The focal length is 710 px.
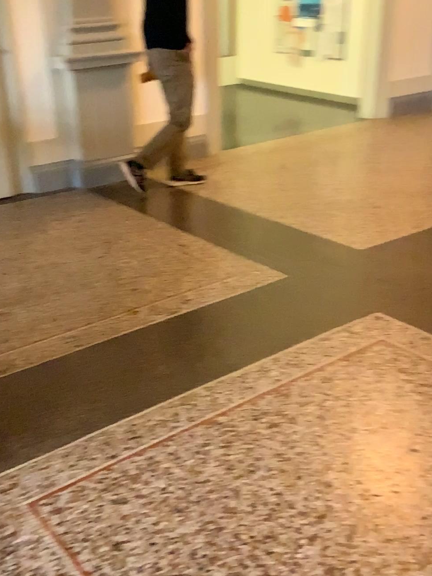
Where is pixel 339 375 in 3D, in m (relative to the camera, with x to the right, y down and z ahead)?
(0.48, 0.34, 2.72)

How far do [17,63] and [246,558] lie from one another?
4.00 metres

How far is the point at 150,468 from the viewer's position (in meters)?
2.23

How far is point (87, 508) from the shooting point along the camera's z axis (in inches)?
81.2

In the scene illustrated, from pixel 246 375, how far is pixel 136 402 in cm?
44

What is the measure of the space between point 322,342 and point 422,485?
912mm

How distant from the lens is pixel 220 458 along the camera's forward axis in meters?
2.27

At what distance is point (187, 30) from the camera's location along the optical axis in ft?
14.9

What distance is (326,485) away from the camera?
215cm

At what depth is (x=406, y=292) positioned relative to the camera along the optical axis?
133 inches

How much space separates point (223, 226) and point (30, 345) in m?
1.72

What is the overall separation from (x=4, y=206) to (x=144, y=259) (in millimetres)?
1525

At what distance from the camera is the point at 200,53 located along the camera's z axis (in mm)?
4679

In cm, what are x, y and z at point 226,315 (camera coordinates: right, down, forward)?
(5, 13, 321)

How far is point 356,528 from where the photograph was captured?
6.49 feet

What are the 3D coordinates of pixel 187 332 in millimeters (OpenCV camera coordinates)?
(-127, 195, 3071)

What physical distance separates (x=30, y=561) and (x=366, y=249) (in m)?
2.62

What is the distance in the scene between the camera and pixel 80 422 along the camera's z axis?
246cm
